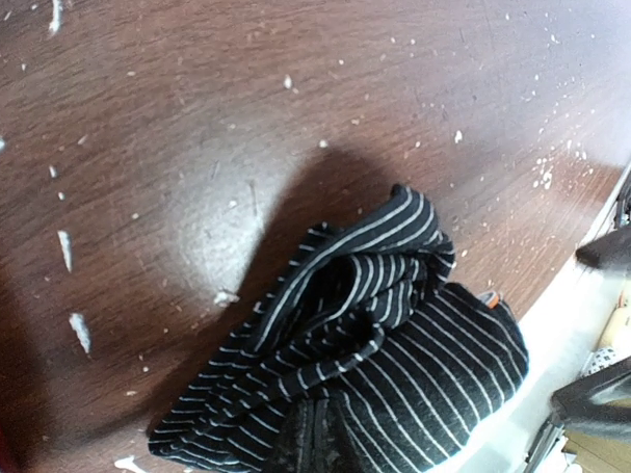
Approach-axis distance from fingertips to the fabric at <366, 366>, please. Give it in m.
0.007 m.
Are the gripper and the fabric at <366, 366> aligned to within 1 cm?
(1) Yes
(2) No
(2)
